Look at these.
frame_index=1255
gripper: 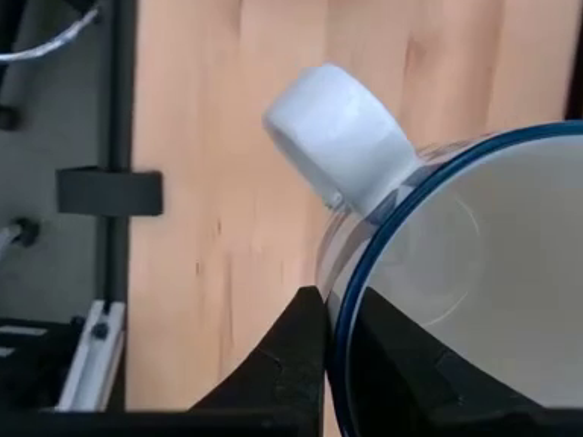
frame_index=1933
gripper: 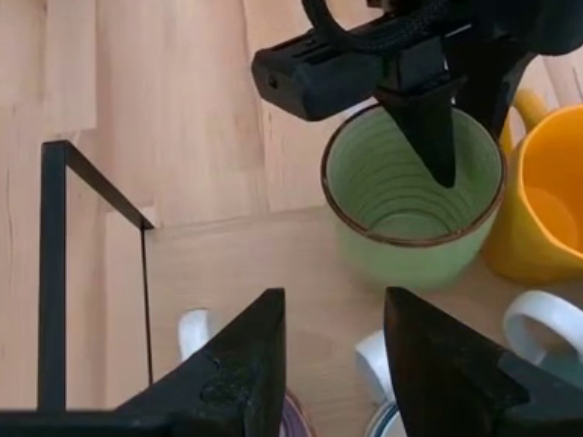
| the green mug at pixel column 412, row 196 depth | 30.3 centimetres |
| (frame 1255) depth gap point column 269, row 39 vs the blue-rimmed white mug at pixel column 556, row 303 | 13.6 centimetres |
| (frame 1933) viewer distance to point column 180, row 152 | 41.4 centimetres |
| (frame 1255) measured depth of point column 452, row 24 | 26.7 centimetres |
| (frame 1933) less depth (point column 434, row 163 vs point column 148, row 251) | point column 434, row 163 |
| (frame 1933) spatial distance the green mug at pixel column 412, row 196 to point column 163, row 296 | 17.6 centimetres |
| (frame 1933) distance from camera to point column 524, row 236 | 26.4 centimetres |
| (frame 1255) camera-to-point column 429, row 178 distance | 8.8 centimetres |
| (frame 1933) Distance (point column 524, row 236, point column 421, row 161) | 6.8 centimetres |
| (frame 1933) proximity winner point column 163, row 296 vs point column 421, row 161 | point column 421, row 161 |
